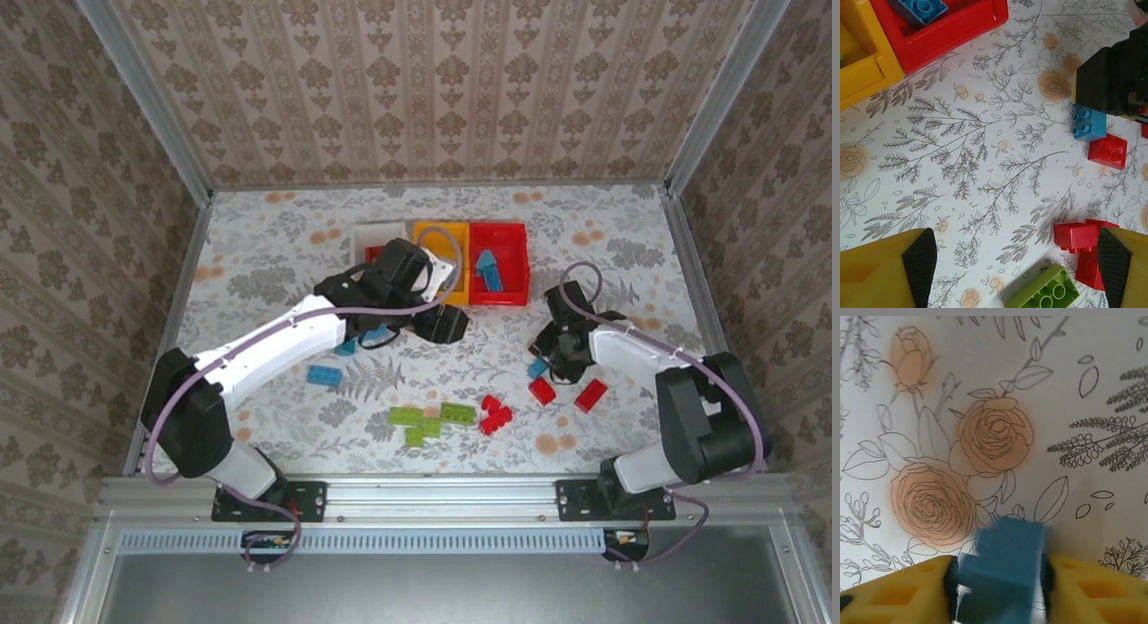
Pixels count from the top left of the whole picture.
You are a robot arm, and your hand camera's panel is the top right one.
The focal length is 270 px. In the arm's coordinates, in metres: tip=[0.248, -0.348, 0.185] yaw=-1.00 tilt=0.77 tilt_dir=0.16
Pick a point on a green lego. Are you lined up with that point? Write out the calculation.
Green lego: pixel (1044, 290)
Where the gripper would land if lowered straight down: (950, 221)
Offset right in the picture ~ 0.086 m
Offset up in the picture ~ -0.064 m
Picture right, in the arm's axes = (cos(yaw), sin(yaw)) = (cos(-1.00), sin(-1.00)) = (0.540, -0.841)
Picture up, in the arm's axes = (-sin(yaw), cos(yaw)) = (0.841, 0.540)
Move = offset right * picture right + offset up * picture up = 0.086 * (0.540, -0.841) + (-0.064) * (0.841, 0.540) = (-0.007, -0.107) m
New position = tip + move = (0.248, -0.348) + (-0.007, -0.107) = (0.241, -0.455) m
Length of the move = sqrt((-0.007)**2 + (-0.107)**2) = 0.107 m
Lined up (within 0.02 m)? 0.107 >= 0.02, so no
